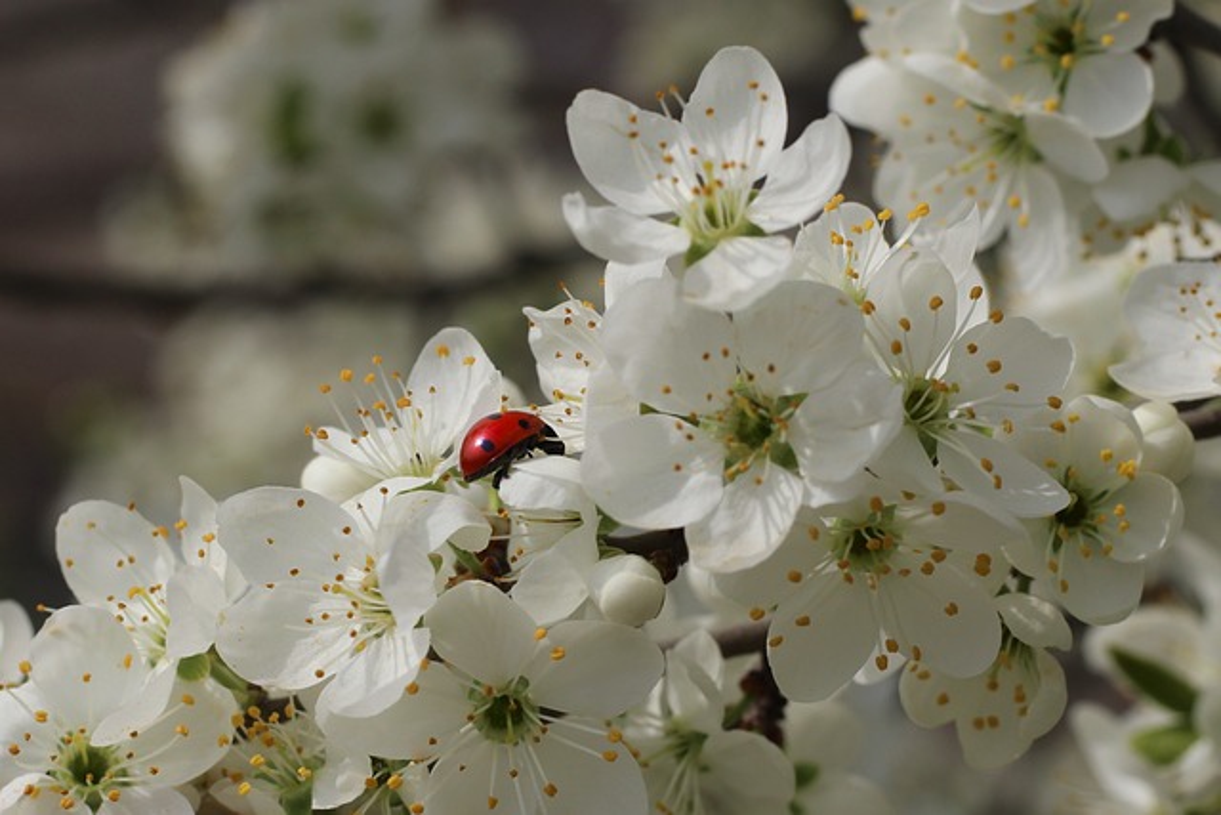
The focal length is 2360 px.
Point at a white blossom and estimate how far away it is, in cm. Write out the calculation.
Location: (735, 417)
Edge pixels: (586, 485), (861, 355)
Apparent size = √((861 − 586)² + (485 − 355)²) = 304 px
True size ≈ 1.9 cm
Depth = focal length × true size / apparent size = 2360 × 1.9 / 304 = 14.8 cm
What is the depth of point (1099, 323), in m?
0.22
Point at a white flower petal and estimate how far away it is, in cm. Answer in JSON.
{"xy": [407, 720], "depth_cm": 15.0}
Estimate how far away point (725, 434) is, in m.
0.15
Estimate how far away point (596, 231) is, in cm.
15.2
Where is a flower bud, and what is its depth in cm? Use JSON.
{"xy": [1166, 441], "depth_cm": 15.9}
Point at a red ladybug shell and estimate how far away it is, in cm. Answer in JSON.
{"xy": [504, 443], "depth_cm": 15.0}
